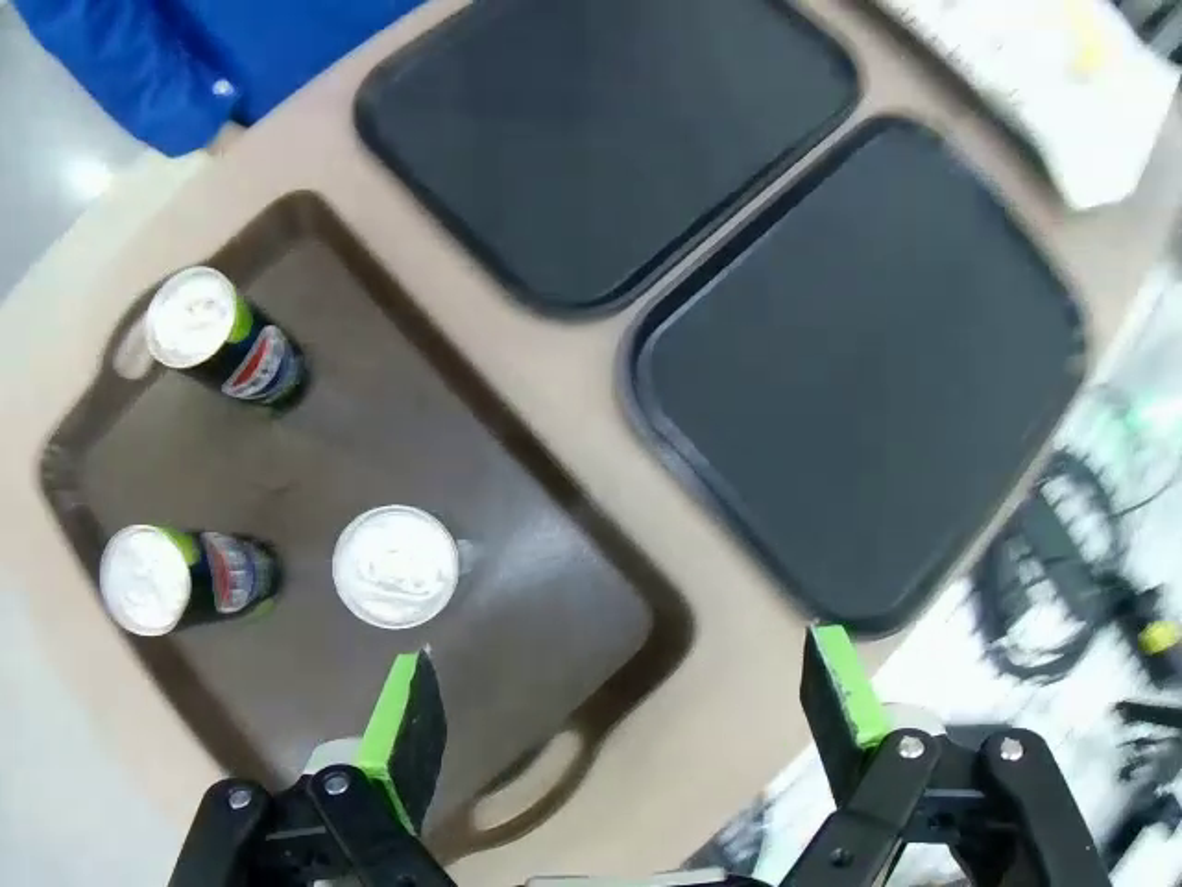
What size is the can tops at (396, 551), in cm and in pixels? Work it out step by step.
Real span ≈ 5.2 cm
Edge pixels: (396, 505), (396, 629)
Span in pixels = 629 - 505 = 124 px
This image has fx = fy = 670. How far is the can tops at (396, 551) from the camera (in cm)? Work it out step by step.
Distance from the camera = focal length × real span / span in pixels = 670 × 5.2 / 124 = 28.1 cm
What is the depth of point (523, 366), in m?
0.40
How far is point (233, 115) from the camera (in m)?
0.40
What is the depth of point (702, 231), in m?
0.42
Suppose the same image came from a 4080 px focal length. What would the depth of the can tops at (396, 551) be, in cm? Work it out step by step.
Distance from the camera = focal length × real span / span in pixels = 4080 × 5.2 / 124 = 171.1 cm
